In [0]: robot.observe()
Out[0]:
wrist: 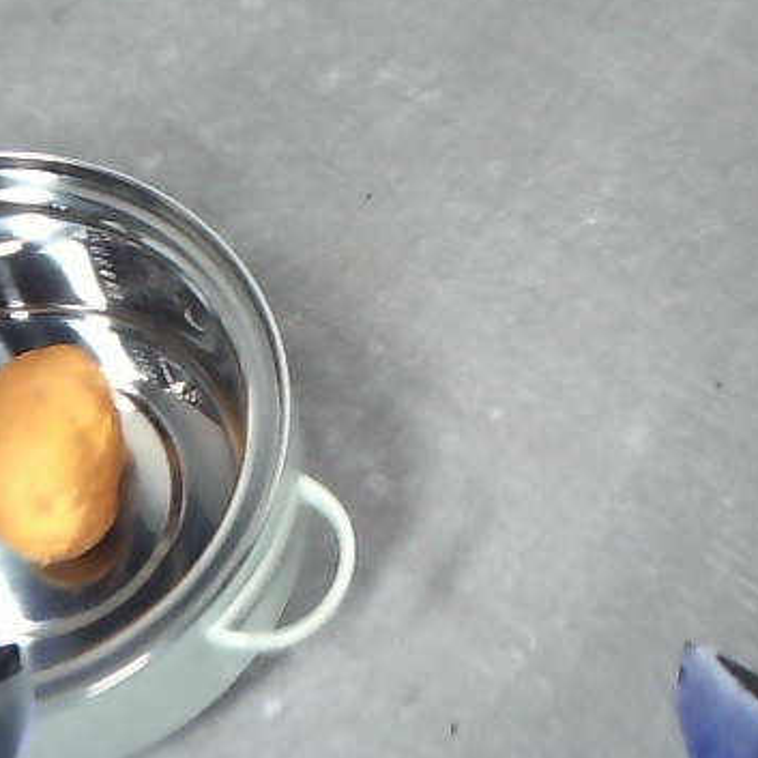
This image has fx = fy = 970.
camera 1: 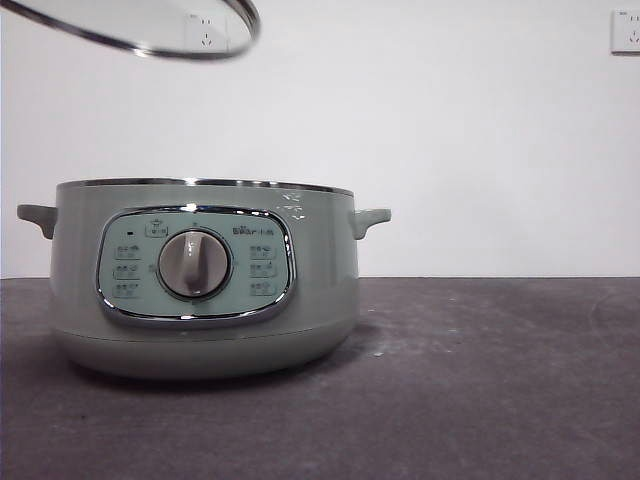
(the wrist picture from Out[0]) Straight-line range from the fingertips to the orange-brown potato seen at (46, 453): 0.286 meters.
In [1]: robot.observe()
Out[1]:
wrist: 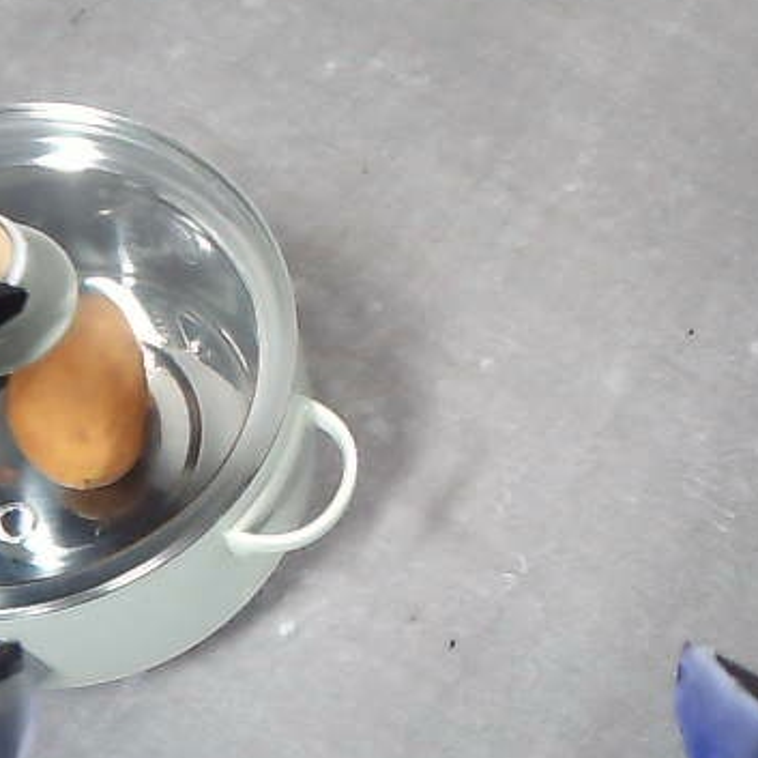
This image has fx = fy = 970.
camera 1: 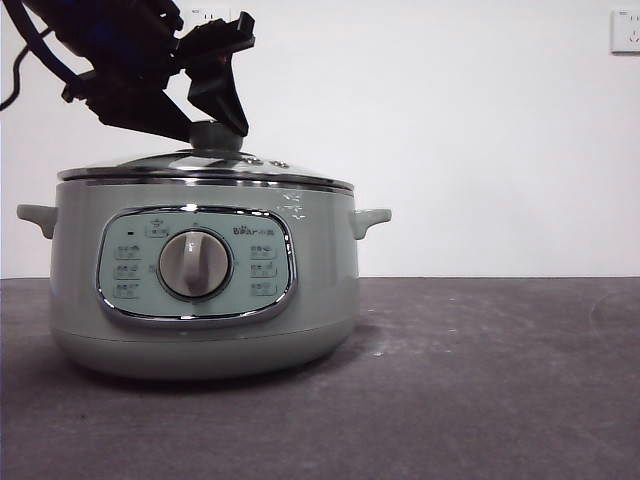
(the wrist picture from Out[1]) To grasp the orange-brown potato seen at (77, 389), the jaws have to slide left.
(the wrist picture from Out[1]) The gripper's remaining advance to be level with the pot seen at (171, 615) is 0.256 meters.
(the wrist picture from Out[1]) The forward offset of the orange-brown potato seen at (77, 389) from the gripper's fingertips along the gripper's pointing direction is 0.305 meters.
